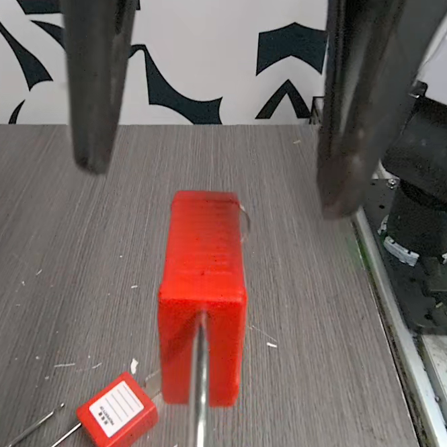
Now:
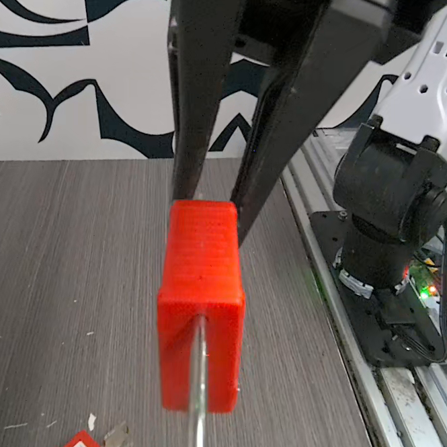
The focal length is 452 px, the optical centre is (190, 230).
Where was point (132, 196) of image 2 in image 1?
[177, 161]
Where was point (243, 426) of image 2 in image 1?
[278, 380]
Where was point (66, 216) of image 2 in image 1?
[114, 177]
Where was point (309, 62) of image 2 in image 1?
moved
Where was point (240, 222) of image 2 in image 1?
moved
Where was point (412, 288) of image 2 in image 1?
out of view
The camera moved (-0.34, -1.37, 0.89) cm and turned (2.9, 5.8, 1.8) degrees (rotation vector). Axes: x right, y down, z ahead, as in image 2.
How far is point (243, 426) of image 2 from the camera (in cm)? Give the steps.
Same point in image 1: (278, 380)
Lens distortion: small, but non-square pixels can throw off triangulation
Depth ≈ 34.5 cm
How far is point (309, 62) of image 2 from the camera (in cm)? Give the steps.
Same point in image 1: it moved, so can't triangulate
Depth ≈ 13.1 cm
